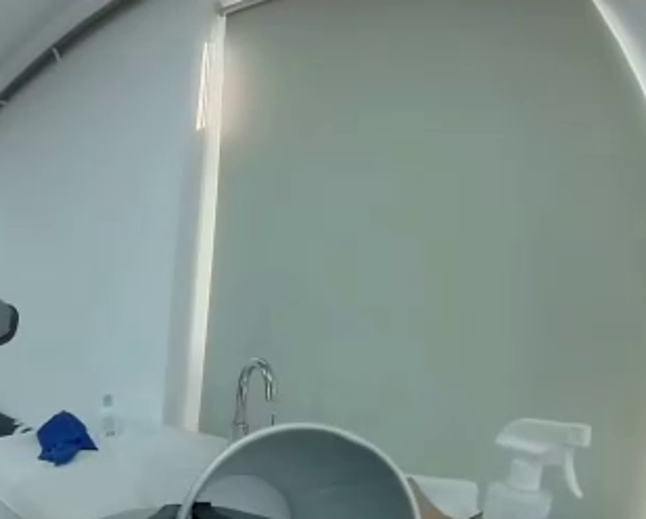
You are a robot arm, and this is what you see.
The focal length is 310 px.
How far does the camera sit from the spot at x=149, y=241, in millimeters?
876

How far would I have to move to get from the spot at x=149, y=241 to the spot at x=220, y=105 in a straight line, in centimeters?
65.6

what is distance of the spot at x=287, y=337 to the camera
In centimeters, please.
90.5

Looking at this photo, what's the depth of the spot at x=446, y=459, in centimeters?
76.7

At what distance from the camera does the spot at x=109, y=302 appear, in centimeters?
83.9

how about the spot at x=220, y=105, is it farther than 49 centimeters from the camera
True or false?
true

